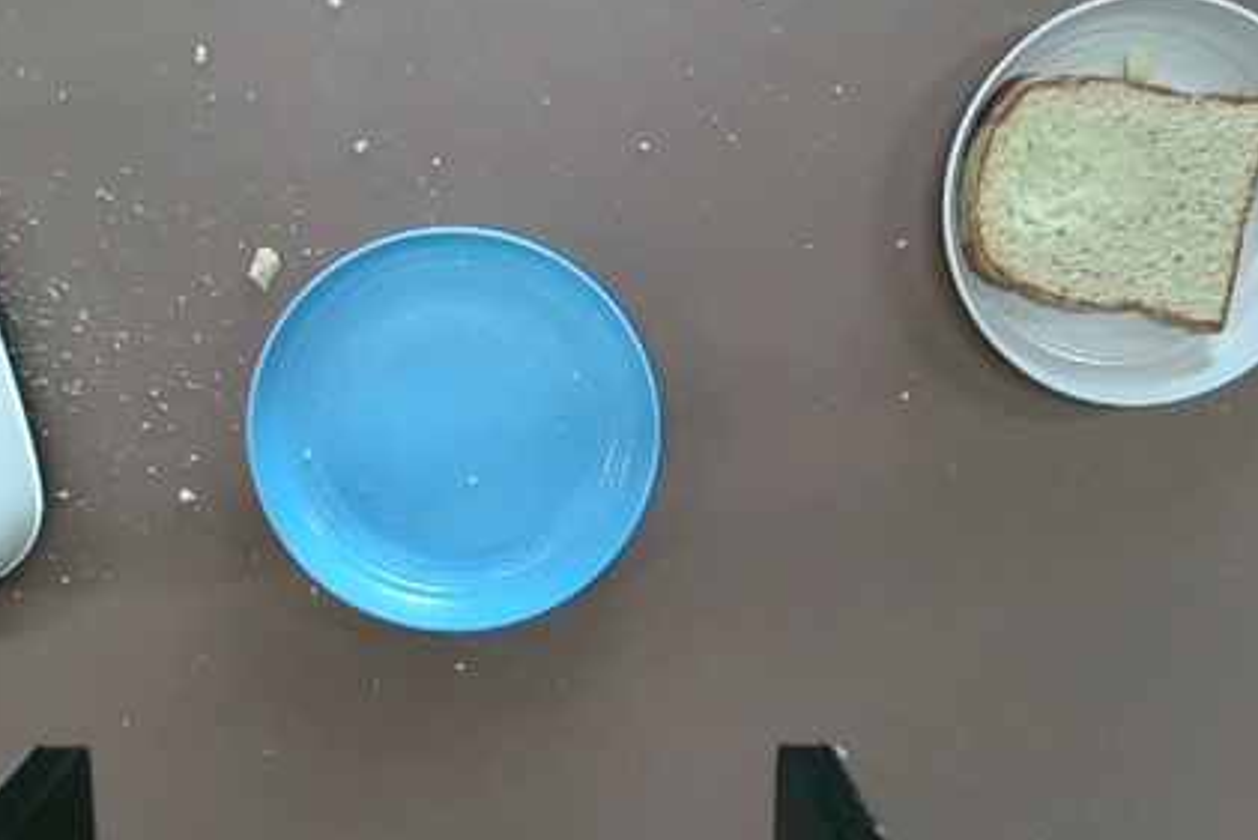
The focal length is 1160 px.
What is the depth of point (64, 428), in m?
0.574
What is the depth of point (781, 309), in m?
0.574
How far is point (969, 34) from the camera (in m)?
0.559
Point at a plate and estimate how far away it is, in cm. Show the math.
Location: (1208, 43)
Edge pixels: (1050, 387), (1240, 7)
Size in pixels = sqrt((1240 - 1050)^2 + (387 - 7)^2) = 425 px
Physical size: about 19.8 cm
Depth = focal length * physical size / size in pixels = 1160 * 19.8 / 425 = 54.0 cm
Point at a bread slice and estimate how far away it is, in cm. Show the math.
Location: (1110, 186)
Edge pixels: (965, 164), (1247, 216)
Size in pixels = sqrt((1247 - 965)^2 + (216 - 164)^2) = 287 px
Physical size: about 13.8 cm
Depth = focal length * physical size / size in pixels = 1160 * 13.8 / 287 = 55.8 cm
